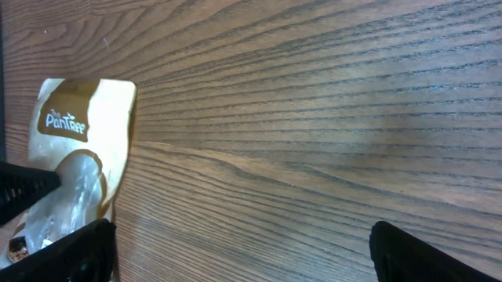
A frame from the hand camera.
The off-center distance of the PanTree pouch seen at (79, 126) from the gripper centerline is 16 centimetres left.
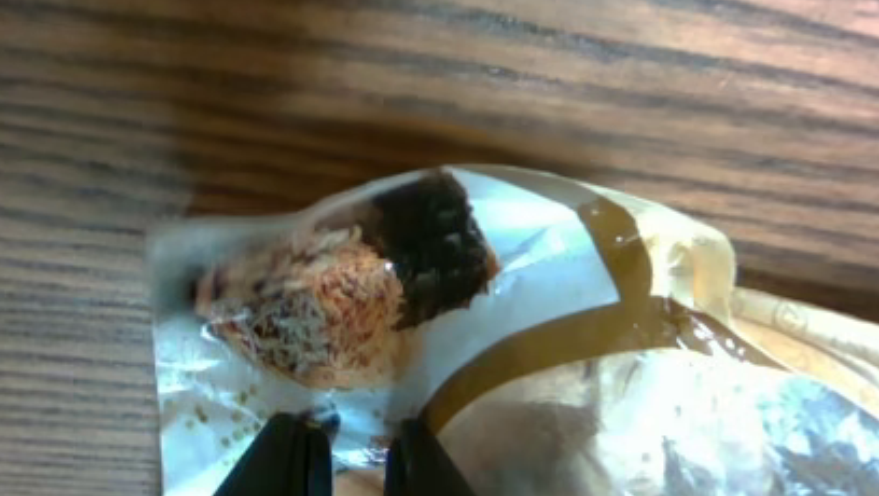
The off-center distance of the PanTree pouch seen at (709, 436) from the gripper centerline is 6 centimetres right.
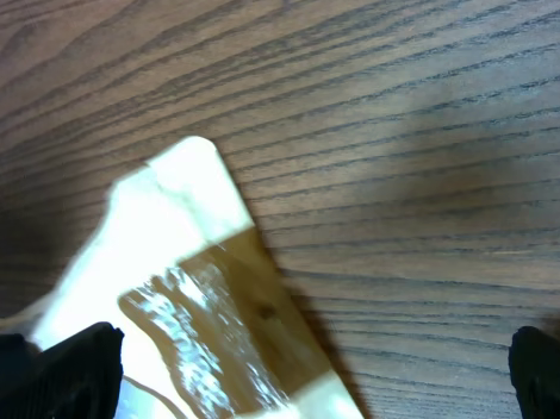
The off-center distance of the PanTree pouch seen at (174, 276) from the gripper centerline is 6 centimetres left.
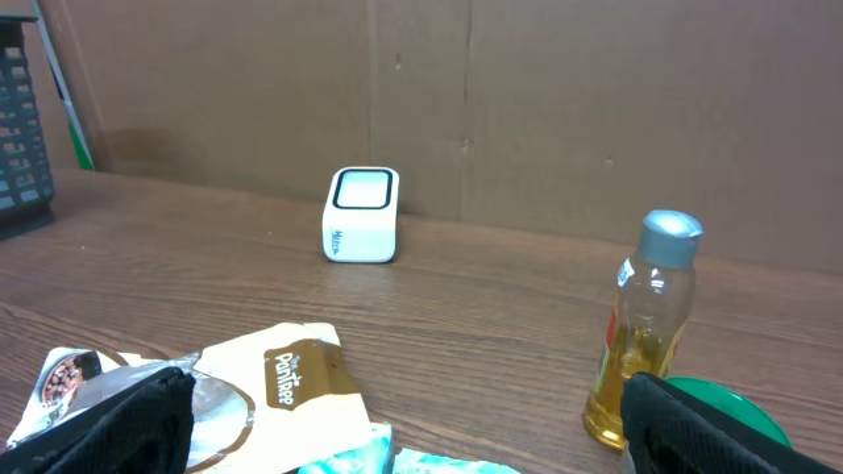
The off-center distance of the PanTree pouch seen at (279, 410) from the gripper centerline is 9 centimetres left.
